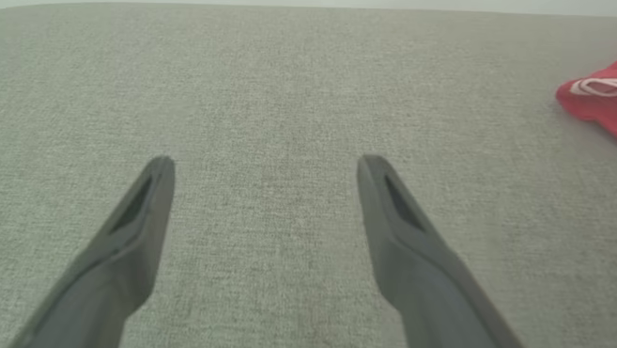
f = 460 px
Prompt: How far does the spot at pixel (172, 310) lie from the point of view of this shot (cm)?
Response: About 18 cm.

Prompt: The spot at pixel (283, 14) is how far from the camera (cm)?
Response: About 40 cm.

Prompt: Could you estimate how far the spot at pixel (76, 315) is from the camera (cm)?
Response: About 7 cm.

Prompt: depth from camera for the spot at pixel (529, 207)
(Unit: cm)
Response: About 23 cm.

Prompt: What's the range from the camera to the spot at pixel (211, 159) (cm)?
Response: About 24 cm.

